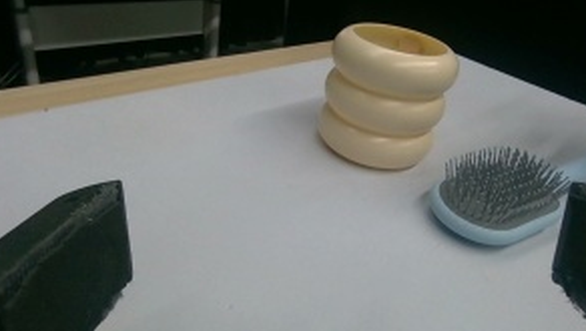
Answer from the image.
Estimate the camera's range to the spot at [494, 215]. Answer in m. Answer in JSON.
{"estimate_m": 0.298}
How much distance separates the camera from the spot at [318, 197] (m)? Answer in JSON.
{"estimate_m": 0.324}
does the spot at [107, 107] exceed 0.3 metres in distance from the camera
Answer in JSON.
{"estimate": true}
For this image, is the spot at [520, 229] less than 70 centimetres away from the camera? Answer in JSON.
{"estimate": true}
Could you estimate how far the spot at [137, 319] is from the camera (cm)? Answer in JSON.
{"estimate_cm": 21.7}
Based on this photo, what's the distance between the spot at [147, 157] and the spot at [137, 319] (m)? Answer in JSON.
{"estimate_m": 0.146}
